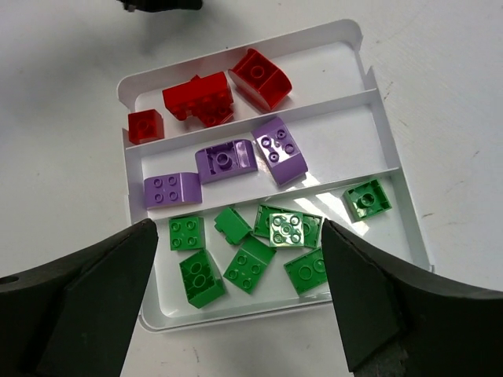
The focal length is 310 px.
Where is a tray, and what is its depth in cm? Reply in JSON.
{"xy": [332, 113], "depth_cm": 32.7}
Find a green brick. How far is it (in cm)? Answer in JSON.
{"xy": [185, 229], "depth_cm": 31.2}
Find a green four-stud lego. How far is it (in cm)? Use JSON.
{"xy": [250, 262], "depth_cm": 29.9}
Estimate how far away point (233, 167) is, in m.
0.32
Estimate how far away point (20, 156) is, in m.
0.38
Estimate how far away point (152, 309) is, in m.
0.31
